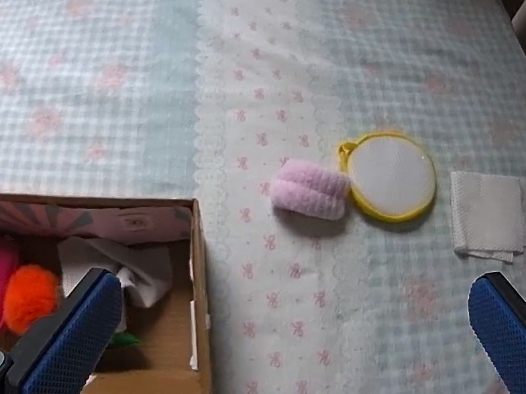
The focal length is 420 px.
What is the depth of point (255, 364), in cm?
35.1
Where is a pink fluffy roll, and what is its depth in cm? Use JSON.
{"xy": [306, 189], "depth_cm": 41.0}
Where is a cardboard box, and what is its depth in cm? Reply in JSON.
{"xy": [164, 370], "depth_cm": 32.9}
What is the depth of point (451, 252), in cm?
42.0
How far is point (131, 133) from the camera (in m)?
0.451
